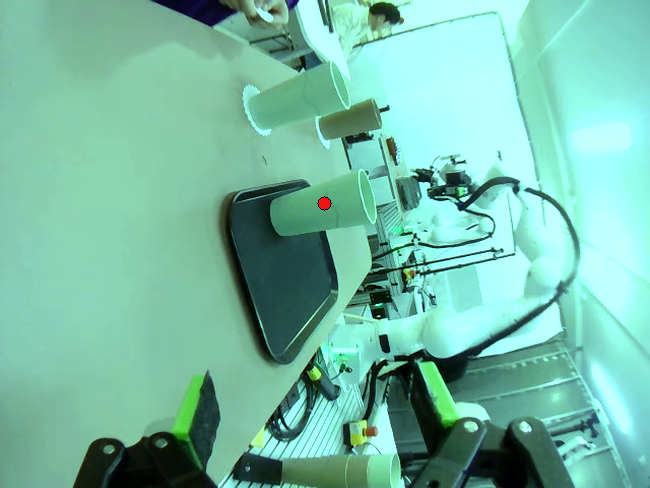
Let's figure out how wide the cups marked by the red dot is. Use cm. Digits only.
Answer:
7.2
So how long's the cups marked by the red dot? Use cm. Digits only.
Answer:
17.0
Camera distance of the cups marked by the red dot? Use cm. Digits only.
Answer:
54.6
